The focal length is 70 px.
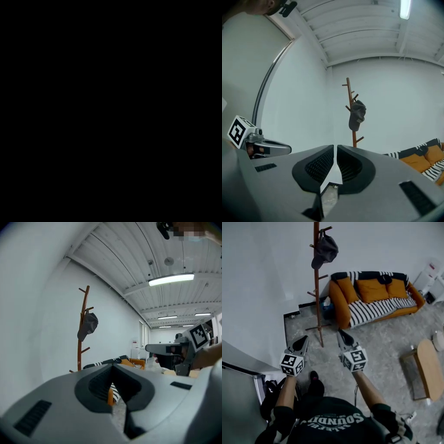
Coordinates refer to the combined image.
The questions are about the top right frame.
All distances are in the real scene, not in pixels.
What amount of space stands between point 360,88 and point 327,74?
32.59 inches

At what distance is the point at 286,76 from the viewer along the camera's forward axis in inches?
21.70

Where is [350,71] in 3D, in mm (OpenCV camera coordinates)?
(376, -885, 1316)

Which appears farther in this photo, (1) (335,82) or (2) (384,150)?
(1) (335,82)

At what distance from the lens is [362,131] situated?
983 millimetres

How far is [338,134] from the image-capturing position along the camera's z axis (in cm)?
111.7

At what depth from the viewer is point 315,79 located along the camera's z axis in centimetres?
101.8

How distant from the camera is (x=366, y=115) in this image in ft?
3.328

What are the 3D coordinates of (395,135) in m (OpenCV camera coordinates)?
(0.981, 0.390, 0.751)

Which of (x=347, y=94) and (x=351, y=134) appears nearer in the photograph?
(x=351, y=134)

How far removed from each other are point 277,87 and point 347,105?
1.045m

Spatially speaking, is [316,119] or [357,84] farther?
[357,84]

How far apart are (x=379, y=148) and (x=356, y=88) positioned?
1132 mm

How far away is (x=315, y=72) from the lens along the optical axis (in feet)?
3.432

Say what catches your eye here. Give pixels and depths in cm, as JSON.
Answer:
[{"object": "cap", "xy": [357, 116], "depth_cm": 49.5}]

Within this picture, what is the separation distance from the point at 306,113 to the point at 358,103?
604 mm

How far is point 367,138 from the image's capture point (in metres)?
0.924

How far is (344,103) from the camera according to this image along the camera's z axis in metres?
1.202
